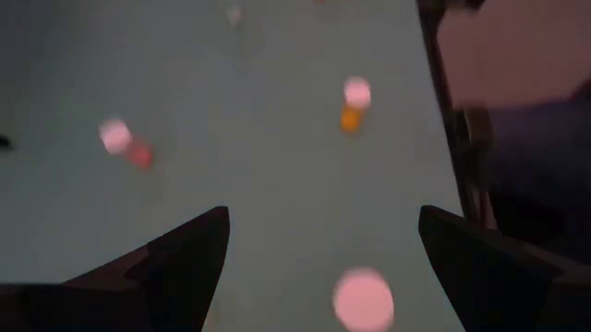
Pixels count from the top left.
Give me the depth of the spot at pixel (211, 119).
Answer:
36.7 centimetres
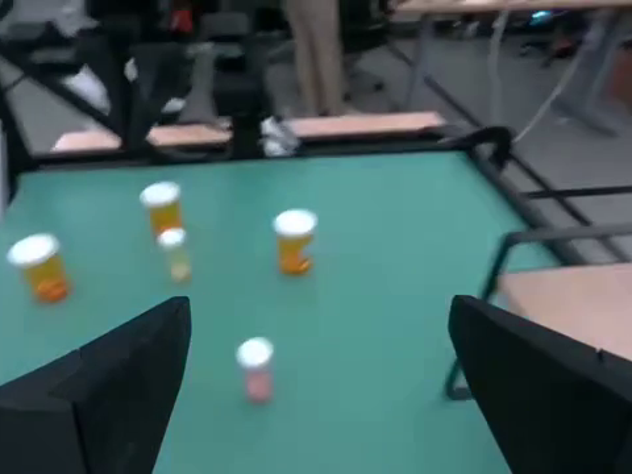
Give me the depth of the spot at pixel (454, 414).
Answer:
37.4 centimetres
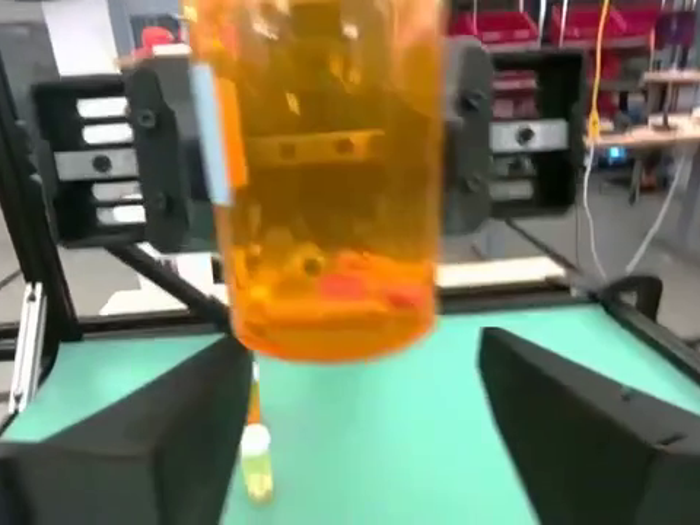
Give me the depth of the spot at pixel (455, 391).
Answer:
50.4 centimetres
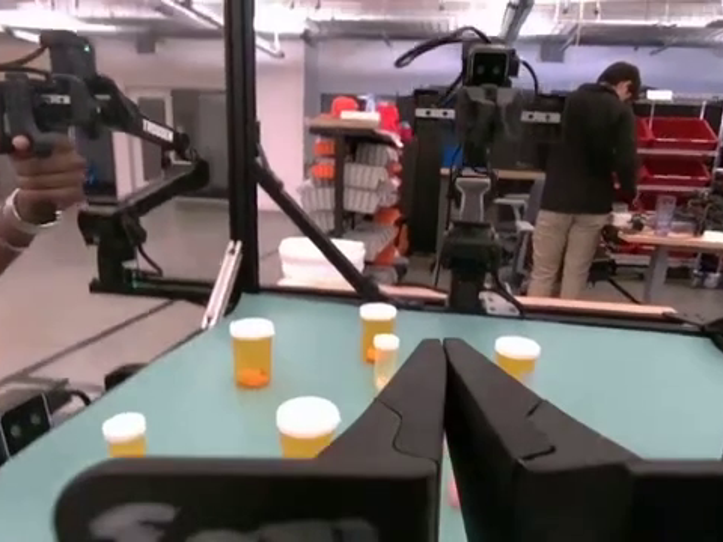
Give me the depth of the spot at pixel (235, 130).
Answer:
74.9 centimetres
